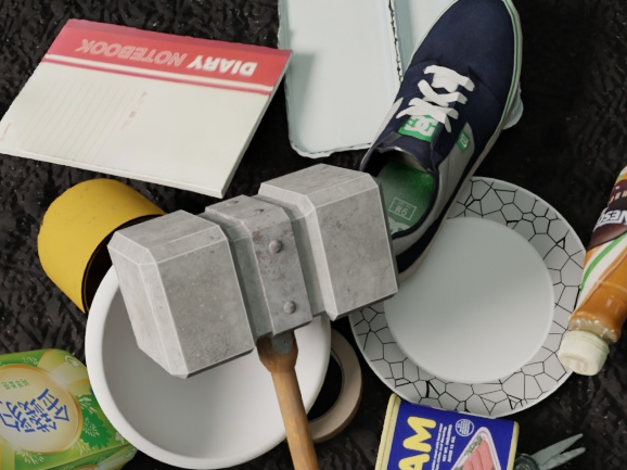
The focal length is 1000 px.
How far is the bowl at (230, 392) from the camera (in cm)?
71.1
